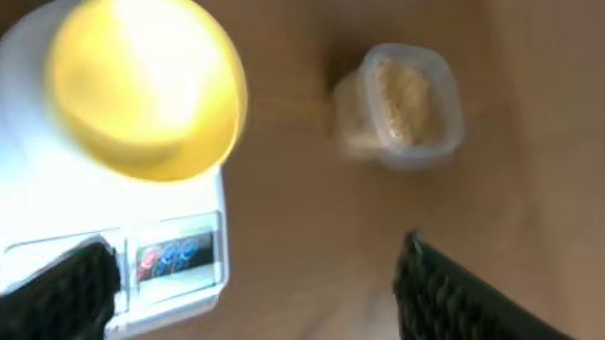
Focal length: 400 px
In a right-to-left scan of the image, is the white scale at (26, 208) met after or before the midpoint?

After.

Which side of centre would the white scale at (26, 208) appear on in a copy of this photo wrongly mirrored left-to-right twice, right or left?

Left.

